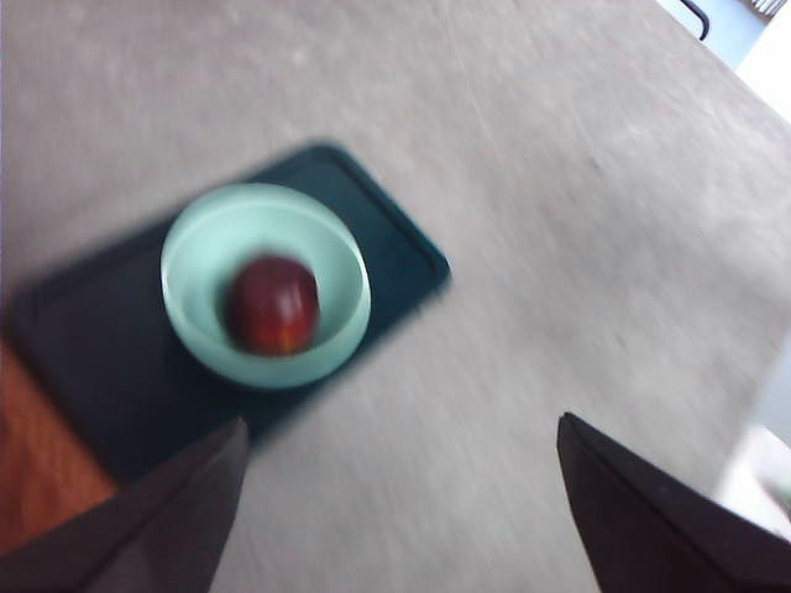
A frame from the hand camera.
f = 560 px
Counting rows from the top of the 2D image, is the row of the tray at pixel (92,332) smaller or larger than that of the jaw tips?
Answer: Smaller
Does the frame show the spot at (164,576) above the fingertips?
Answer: No
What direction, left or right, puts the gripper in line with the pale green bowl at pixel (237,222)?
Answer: Left
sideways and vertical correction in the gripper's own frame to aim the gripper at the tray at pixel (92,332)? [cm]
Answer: 19.2 cm left / 7.0 cm down
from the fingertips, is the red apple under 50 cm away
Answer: Yes
